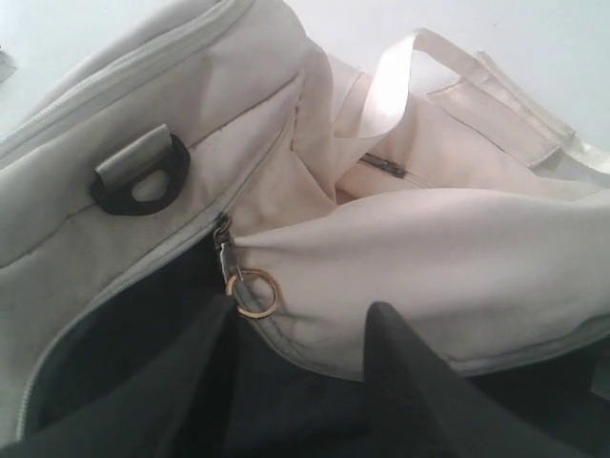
**Question:** What's the depth to the point at x=308, y=398? Tell me briefly.
**Answer:** Roughly 0.277 metres.

**Question:** the point at x=317, y=284 or the point at x=585, y=217 nearer to camera
Answer in a sentence.
**Answer:** The point at x=585, y=217 sits closer.

**Question:** The point at x=43, y=197 is how far from the camera? Tell me briefly.
**Answer:** Depth: 0.194 metres.

**Question:** Measure the point at x=545, y=63 to the point at x=43, y=197, straight line. Tell me briefly.
**Answer:** Best guess: 0.439 metres.

**Question:** Find how much deeper the point at x=545, y=63 is than the point at x=173, y=183 in this image. Answer in a sentence.
**Answer:** The point at x=545, y=63 sits 0.214 metres further back.

**Question:** I'd like the distance from the camera to the point at x=580, y=155. Answer in a sentence.
**Answer:** The camera is 0.403 metres from the point at x=580, y=155.

**Question:** what is distance between the point at x=317, y=284 and the point at x=585, y=217
Tell me briefly.
**Answer:** Somewhere around 0.133 metres.

